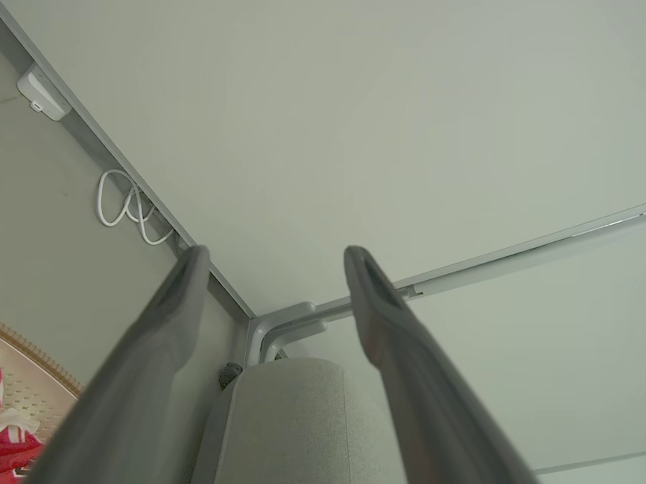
[request] Measure how far the point at (631, 190) and the point at (494, 393) are from each other. I need it in centimeters.
[reply] 71.7cm
[request] Can you tell if the point at (296, 441) is closer to the camera than the point at (425, 237)? Reply YES or NO.
[reply] YES
[request] Is the point at (598, 462) nearer to the camera than the point at (562, 53), or the other way round?
[reply] the point at (562, 53)
[request] Estimate the camera's range to the point at (494, 393). I need it in centimeters.
[reply] 117.4cm
[request] Estimate the camera's range to the point at (631, 190). I need it in centimeters.
[reply] 75.7cm
[request] What is the distance between the camera and the point at (317, 336) in centimeters?
[reply] 104.1cm
